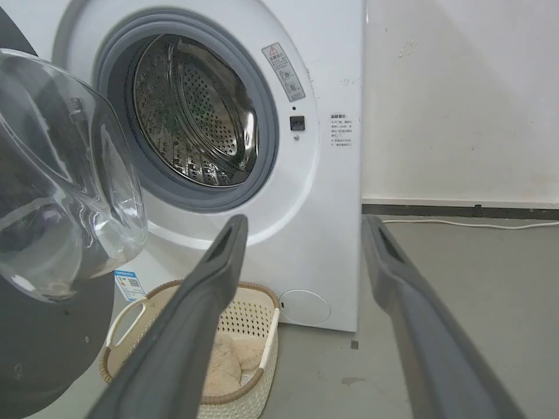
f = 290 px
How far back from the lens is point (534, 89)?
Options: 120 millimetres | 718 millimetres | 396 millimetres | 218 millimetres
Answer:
718 millimetres
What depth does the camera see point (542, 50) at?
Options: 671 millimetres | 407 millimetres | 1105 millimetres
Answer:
671 millimetres
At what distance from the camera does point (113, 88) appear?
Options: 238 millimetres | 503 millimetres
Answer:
503 millimetres
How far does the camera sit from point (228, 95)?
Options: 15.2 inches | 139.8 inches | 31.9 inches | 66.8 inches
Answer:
31.9 inches
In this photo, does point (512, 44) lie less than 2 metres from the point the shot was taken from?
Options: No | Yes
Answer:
Yes
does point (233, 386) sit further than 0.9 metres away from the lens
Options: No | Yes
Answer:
No
